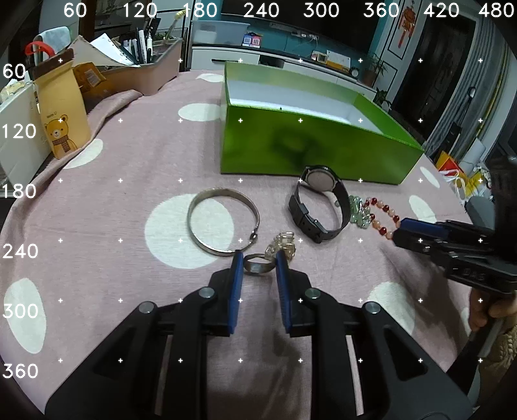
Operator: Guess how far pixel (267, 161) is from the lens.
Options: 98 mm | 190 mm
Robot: 190 mm
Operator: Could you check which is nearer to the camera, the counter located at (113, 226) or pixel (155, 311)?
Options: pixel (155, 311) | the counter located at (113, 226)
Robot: pixel (155, 311)
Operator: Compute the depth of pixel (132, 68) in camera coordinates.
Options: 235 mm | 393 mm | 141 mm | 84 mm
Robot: 235 mm
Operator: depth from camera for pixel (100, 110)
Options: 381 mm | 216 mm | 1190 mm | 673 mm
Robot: 216 mm
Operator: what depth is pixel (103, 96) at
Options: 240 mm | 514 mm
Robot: 240 mm
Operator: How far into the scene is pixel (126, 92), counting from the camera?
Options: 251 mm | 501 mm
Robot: 251 mm
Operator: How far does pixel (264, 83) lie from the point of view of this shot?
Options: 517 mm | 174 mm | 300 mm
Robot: 300 mm
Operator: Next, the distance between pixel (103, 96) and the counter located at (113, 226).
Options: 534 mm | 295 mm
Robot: 295 mm
